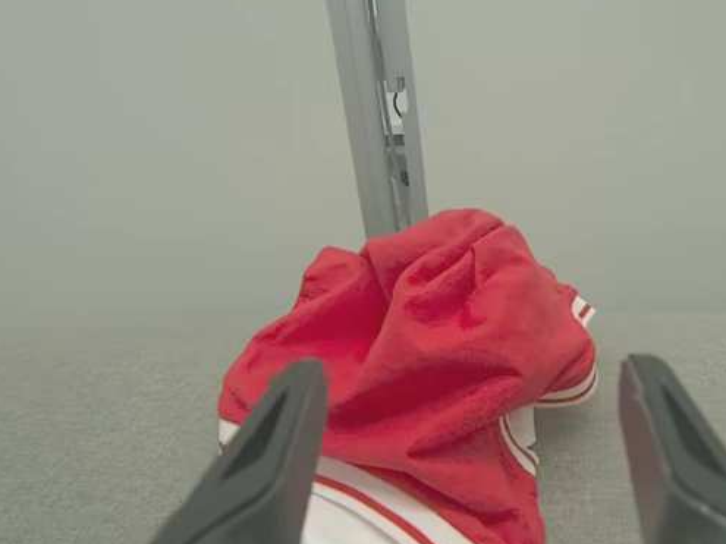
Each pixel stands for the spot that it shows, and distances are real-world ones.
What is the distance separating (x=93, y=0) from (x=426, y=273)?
0.651 m

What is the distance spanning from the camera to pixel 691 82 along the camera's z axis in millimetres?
652

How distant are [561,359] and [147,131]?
0.655m

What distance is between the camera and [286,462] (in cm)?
8.7

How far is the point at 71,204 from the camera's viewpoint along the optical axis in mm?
907

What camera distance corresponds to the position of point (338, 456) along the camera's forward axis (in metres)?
0.296

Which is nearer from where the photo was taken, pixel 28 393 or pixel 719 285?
pixel 28 393

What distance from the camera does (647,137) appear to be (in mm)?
684

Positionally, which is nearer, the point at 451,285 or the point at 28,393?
the point at 451,285

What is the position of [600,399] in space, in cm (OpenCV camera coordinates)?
(12.4, 6.8, 36.9)

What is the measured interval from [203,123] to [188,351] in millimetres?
381

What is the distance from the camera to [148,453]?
387 mm

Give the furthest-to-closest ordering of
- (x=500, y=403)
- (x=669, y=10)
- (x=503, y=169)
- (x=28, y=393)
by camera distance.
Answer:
(x=503, y=169), (x=669, y=10), (x=28, y=393), (x=500, y=403)

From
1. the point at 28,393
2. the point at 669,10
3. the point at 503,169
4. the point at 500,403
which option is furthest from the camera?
the point at 503,169

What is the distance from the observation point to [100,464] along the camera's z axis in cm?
38.6

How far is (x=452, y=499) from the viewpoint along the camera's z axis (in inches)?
10.75

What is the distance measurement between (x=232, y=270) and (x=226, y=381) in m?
0.543

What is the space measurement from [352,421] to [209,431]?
0.129 meters

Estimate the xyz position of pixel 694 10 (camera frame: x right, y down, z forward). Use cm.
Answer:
(30.3, -24.0, 62.7)

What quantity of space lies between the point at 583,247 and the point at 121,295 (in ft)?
1.850

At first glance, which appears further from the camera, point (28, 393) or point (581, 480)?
point (28, 393)

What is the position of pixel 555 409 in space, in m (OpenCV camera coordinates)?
(0.098, 0.071, 0.364)

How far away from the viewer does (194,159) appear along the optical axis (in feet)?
2.747
